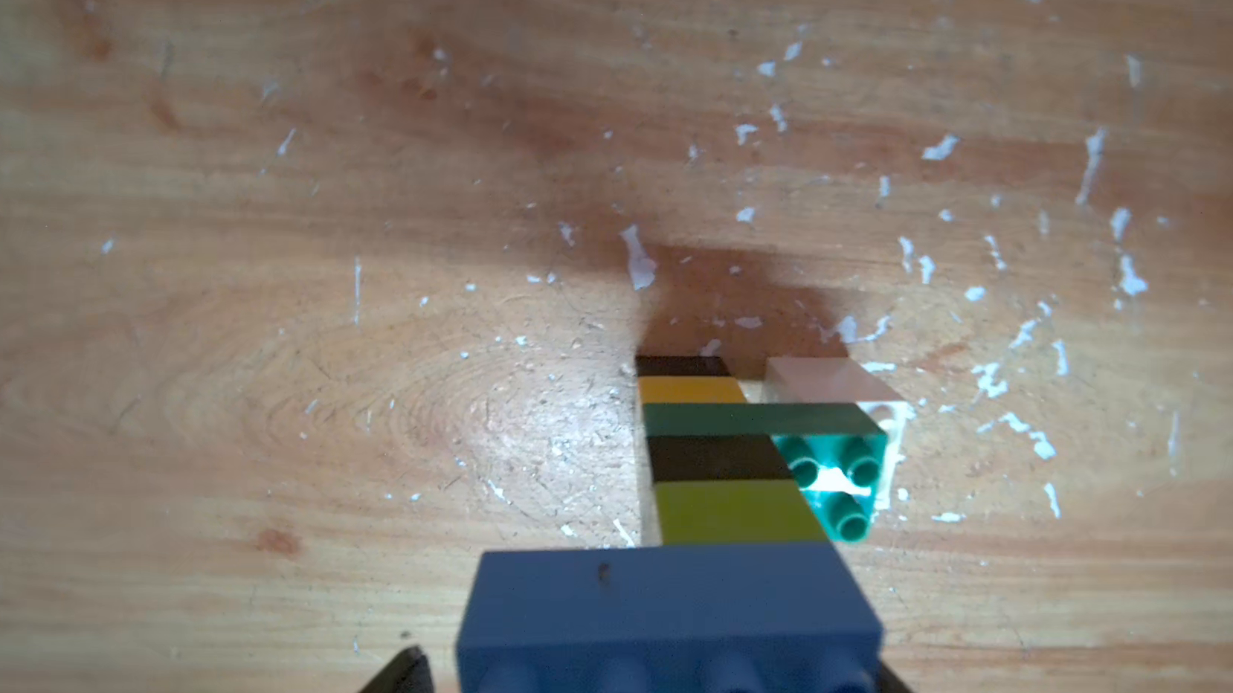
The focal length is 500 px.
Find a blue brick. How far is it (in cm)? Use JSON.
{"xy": [648, 667], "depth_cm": 7.1}
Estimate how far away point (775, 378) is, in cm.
17.3
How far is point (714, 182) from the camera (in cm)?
16.0
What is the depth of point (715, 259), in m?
0.169
